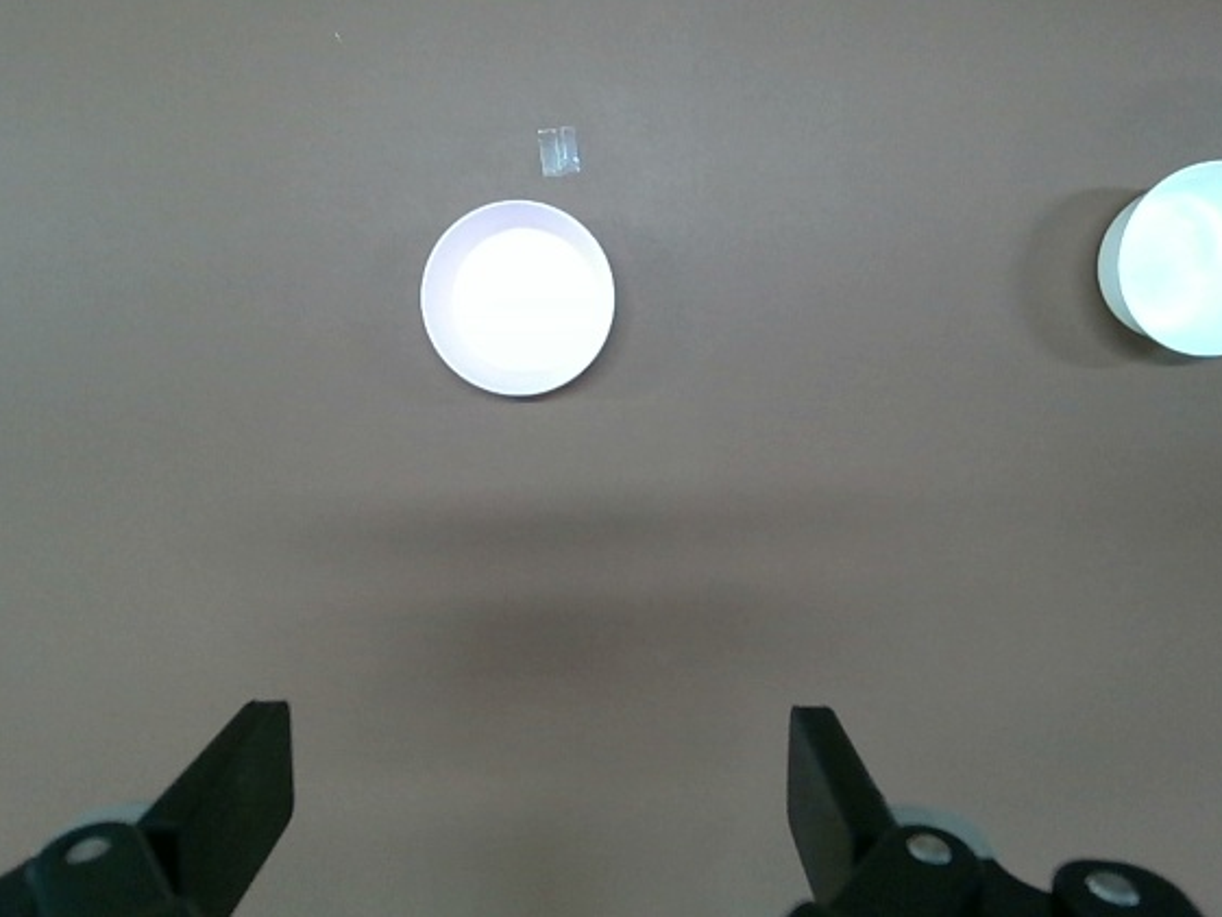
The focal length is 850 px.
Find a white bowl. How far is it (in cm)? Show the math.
Position in the image: (1192, 258)
Edge pixels: (1192, 166), (1192, 353)
Apparent span = 353 - 166 = 187 px
True span ~ 11.6 cm
Distance = focal length * true span / apparent span = 850 * 11.6 / 187 = 52.7 cm
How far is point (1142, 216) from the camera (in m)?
0.52
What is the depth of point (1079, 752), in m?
0.59
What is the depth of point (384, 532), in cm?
58.2
